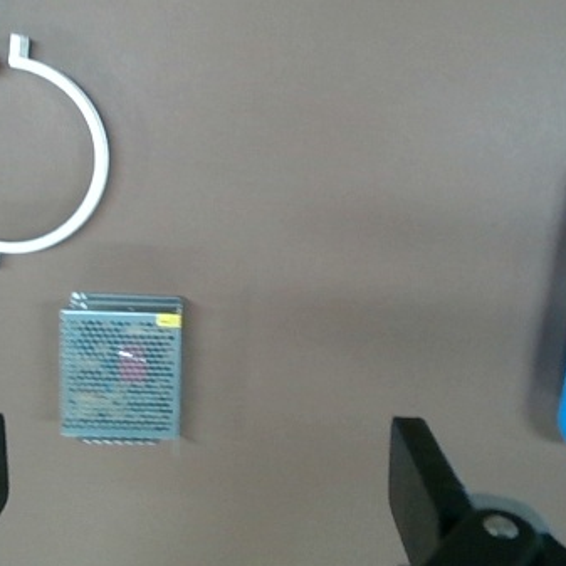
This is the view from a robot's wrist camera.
Q1. Would you need to slide right to line up with the perforated metal power supply box seen at (120, 350)?
A1. No.

Q2. how far in front of the tool tip is the perforated metal power supply box seen at (120, 350), along the approach
A2. About 0.371m.

